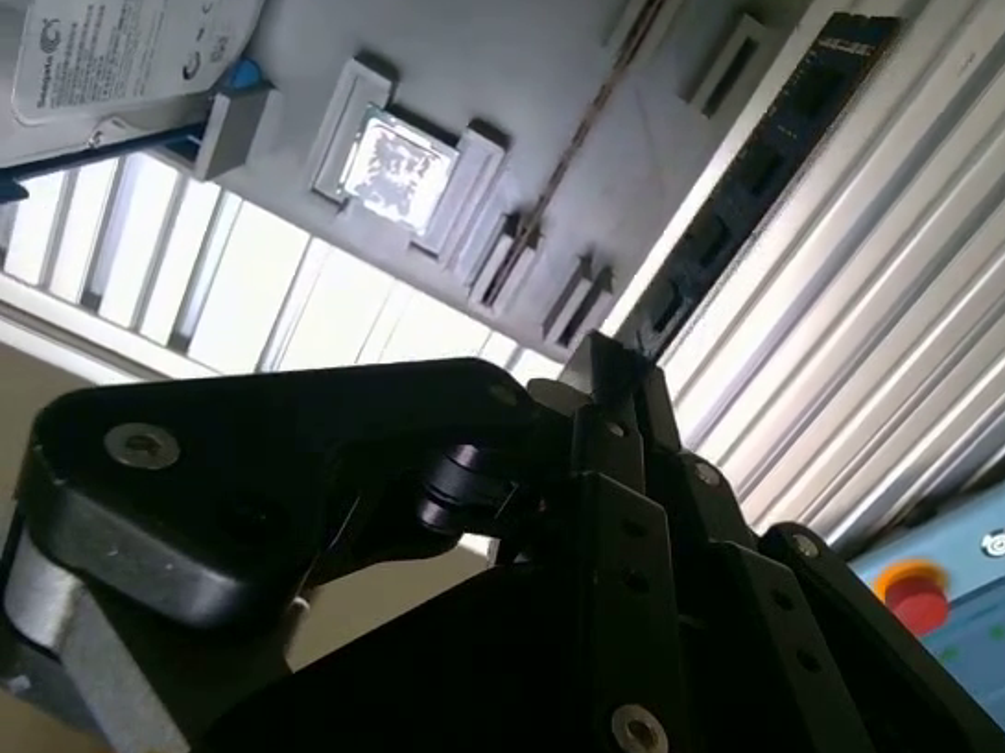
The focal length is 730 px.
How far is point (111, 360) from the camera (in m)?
0.340
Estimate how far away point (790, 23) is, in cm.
26.9
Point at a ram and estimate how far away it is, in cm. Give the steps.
Location: (775, 170)
Endpoints: (632, 346), (868, 18)
Size in the image = √((868 - 632)² + (346 - 18)²) = 404 px
Actual size ≈ 7.4 cm
Distance from the camera = focal length × actual size / size in the image = 730 × 7.4 / 404 = 13.4 cm
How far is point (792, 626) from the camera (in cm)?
8.4
